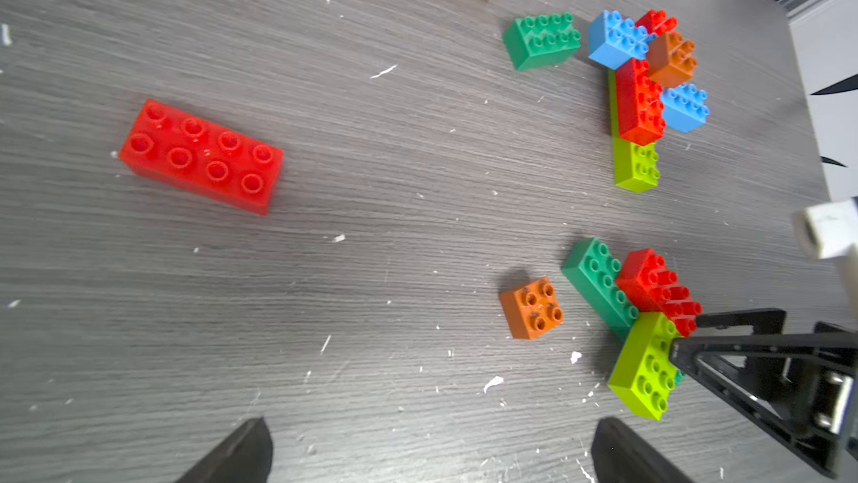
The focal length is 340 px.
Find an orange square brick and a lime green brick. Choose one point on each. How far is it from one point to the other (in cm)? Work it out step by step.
Orange square brick: pixel (532, 311), depth ≈ 22.7 cm
Lime green brick: pixel (643, 376), depth ≈ 23.0 cm
Difference in the image plane ≈ 8.7 cm
Depth difference = 23.0 − 22.7 = 0.3 cm
Straight-line distance = √(difference in the image plane² + depth difference²) = √(8.7² + 0.3²) = 8.7 cm
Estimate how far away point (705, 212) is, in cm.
36.7
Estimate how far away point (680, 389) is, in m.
0.297
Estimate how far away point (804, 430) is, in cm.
17.1
